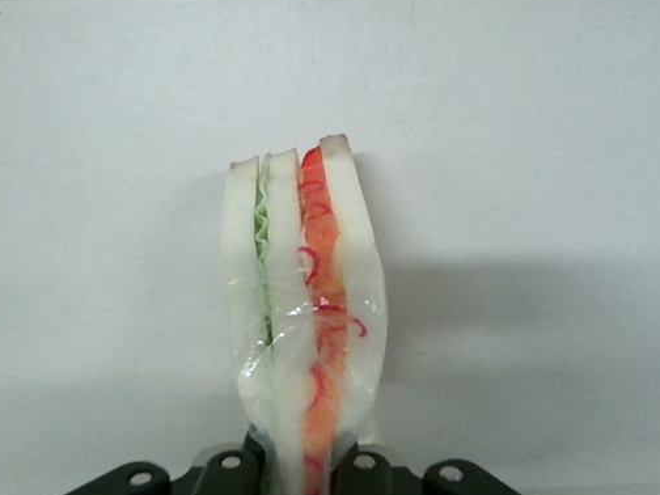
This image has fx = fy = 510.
Prompt: What's the depth to the sandwich at column 303, row 320? Tell me briefly.
Response: Roughly 14.2 cm.

Prompt: From the camera's point of view, how much farther is the spot at pixel column 654, row 405 than the spot at pixel column 334, row 282? Tell me briefly.
Response: I'd say 9.2 cm.

Prompt: Can you tell how far the spot at pixel column 108, row 312 is from the camera? Tell me briefly.
Response: Roughly 24.2 cm from the viewpoint.

Prompt: Give me the depth of the spot at pixel column 110, row 240. Tell me briefly.
Response: That's 23.7 cm.

Prompt: How far does the spot at pixel column 647, row 190 lie from the point of view of this shot? Tell me briefly.
Response: Maybe 22.6 cm.

